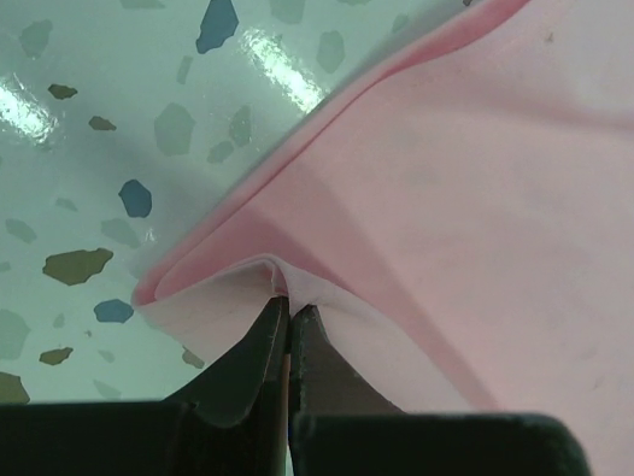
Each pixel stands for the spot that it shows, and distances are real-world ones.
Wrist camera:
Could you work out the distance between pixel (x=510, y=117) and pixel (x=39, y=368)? About 23.7 centimeters.
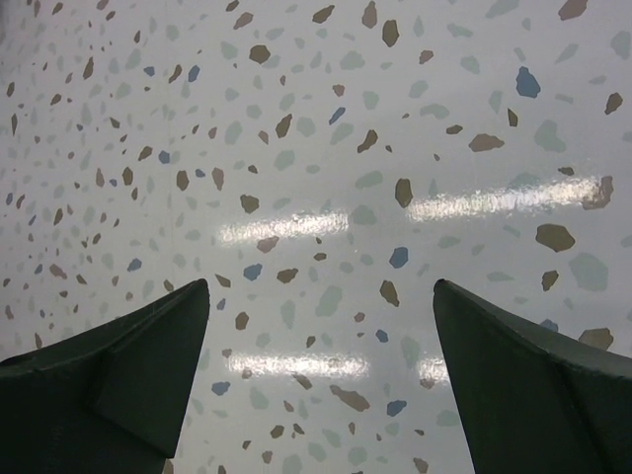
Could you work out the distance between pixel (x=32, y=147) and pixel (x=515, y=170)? About 50.6 centimeters.
